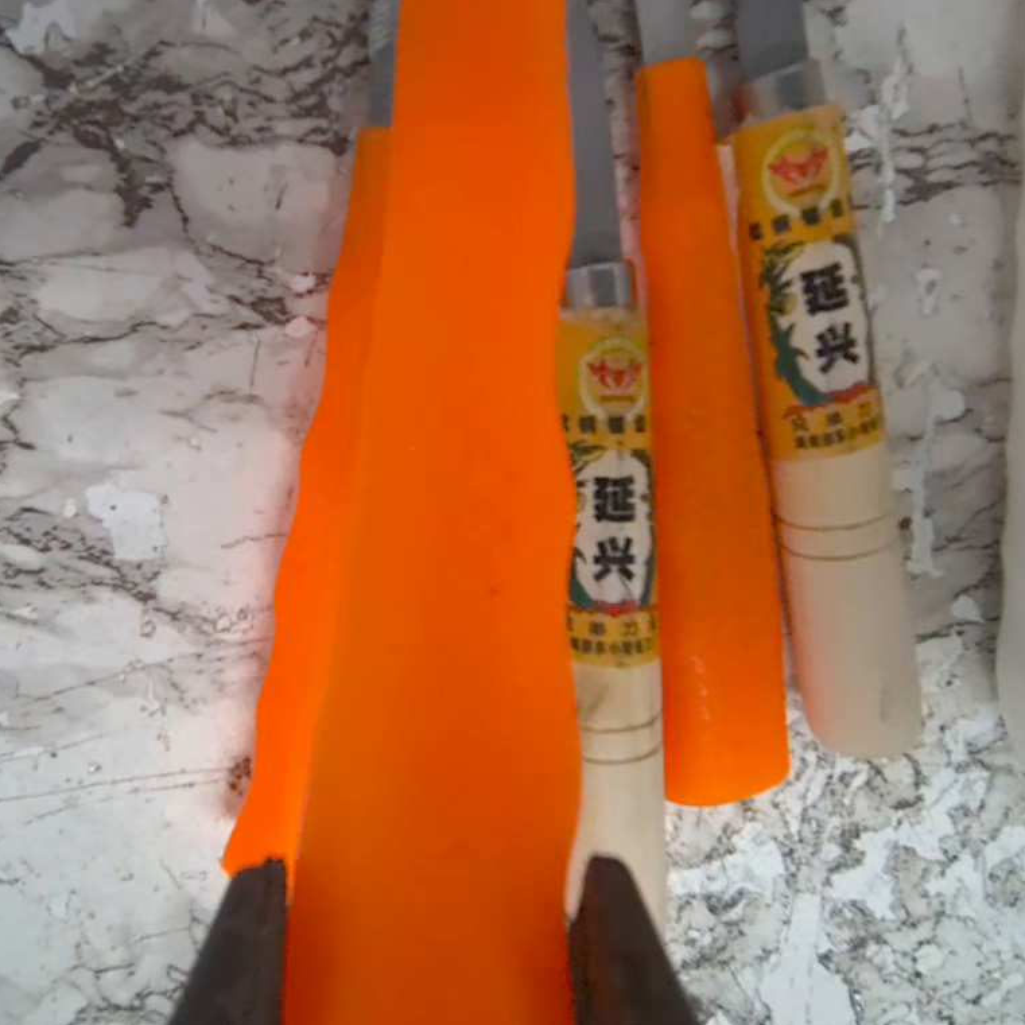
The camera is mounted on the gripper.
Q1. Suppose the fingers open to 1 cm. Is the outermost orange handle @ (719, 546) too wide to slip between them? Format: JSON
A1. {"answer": true}

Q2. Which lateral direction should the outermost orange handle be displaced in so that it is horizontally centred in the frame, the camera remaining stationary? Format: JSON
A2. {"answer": "left"}

